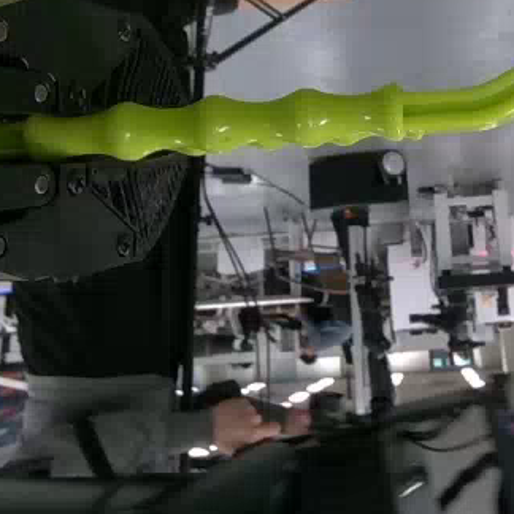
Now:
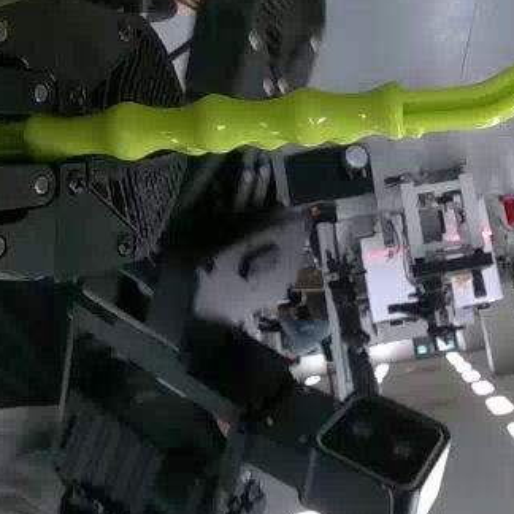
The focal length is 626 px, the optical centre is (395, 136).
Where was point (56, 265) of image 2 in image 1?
on the gripper
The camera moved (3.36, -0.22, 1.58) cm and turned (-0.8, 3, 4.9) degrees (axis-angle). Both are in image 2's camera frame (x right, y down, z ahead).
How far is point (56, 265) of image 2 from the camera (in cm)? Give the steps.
In image 1: it moves with the camera, so can't triangulate
Estimated depth: about 13.2 cm
